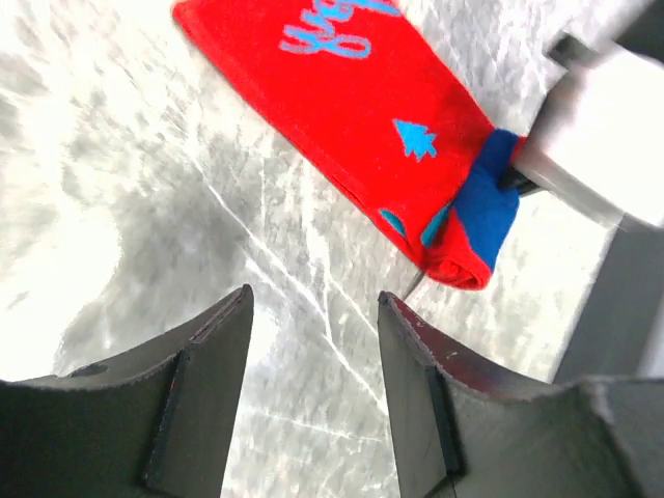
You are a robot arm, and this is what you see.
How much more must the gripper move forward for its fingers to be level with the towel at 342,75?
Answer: approx. 17.9 centimetres
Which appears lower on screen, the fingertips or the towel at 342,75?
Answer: the fingertips
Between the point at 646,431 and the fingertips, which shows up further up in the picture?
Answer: the fingertips
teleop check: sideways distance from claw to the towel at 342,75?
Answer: right: 1.2 centimetres
